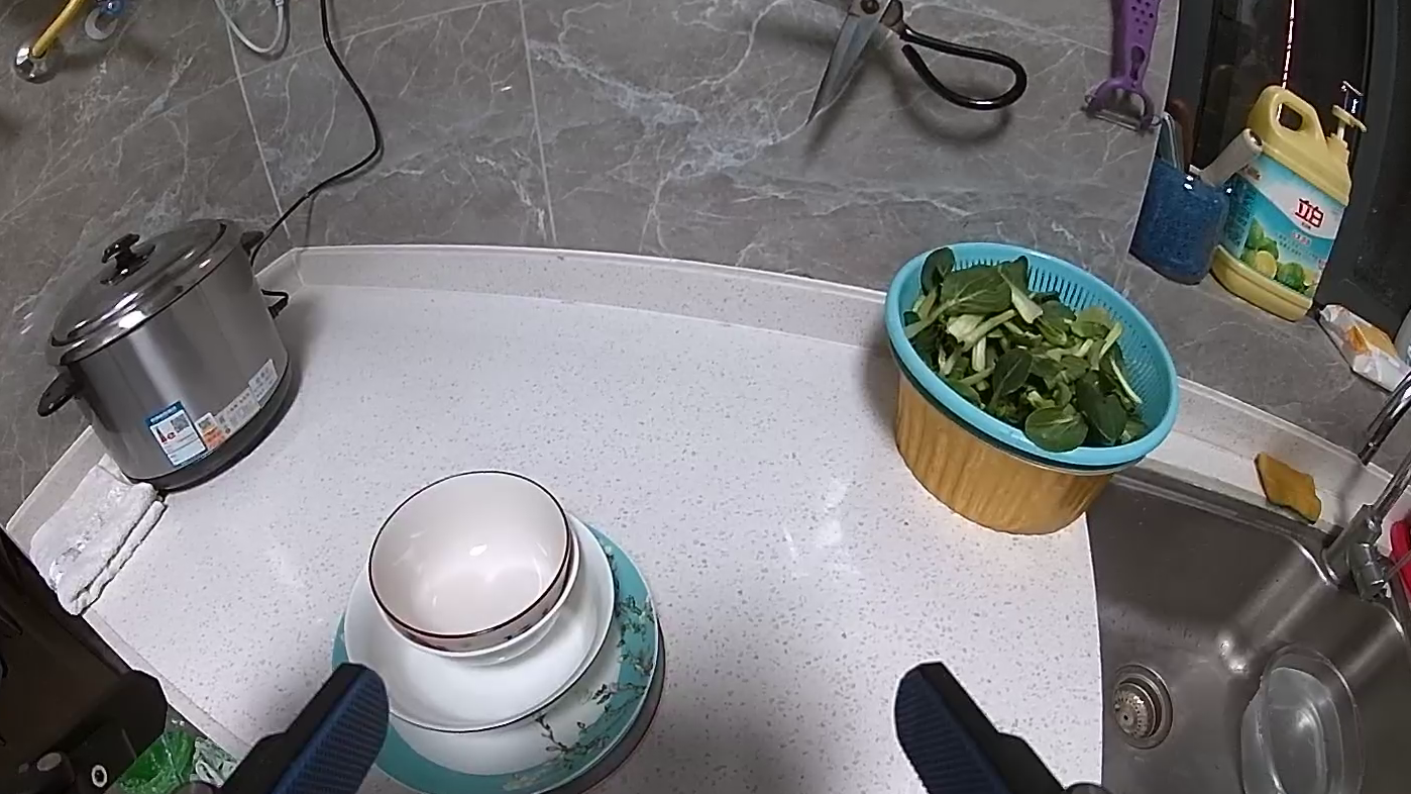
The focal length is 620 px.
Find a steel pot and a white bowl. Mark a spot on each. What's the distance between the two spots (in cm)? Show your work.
Steel pot: at (169, 348), depth ≈ 44.9 cm
White bowl: at (471, 558), depth ≈ 36.0 cm
Gap across the image ≈ 38.4 cm
Depth gap = 44.9 - 36.0 = 8.9 cm
Total distance = √(gap across the image² + depth gap²) = √(38.4² + 8.9²) = 39.4 cm
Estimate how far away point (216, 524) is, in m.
0.508
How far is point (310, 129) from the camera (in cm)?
63.6
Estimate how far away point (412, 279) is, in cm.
76.3
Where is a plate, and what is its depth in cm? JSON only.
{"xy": [432, 690], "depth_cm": 31.7}
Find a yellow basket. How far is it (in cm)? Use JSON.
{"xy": [998, 489], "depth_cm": 42.2}
